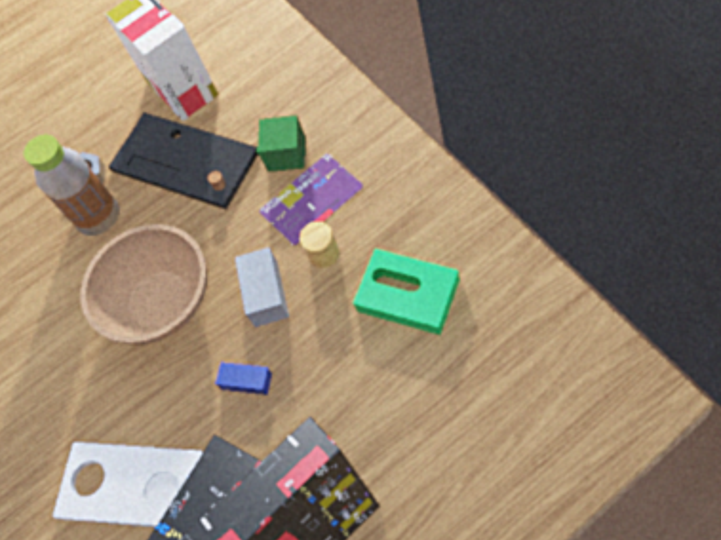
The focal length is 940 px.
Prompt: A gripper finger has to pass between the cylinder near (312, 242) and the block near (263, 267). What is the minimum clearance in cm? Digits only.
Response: 2.8

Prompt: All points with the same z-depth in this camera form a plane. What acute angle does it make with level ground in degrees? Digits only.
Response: 28

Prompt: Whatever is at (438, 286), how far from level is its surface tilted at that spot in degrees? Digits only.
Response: 1

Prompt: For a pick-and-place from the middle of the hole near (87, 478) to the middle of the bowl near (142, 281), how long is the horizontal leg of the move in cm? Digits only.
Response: 16.0

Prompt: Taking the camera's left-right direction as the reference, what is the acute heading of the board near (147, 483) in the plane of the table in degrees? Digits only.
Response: 7

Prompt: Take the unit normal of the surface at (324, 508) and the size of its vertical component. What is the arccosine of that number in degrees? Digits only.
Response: 90

